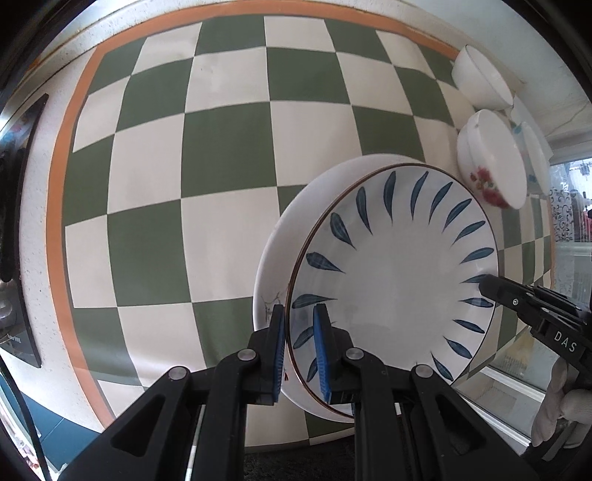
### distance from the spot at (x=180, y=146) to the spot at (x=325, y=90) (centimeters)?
14.8 centimetres

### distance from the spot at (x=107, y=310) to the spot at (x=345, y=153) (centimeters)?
25.6 centimetres

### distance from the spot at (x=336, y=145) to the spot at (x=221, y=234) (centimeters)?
12.4 centimetres

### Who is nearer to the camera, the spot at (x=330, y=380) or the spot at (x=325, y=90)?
The spot at (x=330, y=380)

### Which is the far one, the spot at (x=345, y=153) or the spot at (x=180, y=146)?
The spot at (x=345, y=153)

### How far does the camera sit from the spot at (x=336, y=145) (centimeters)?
18.3 centimetres

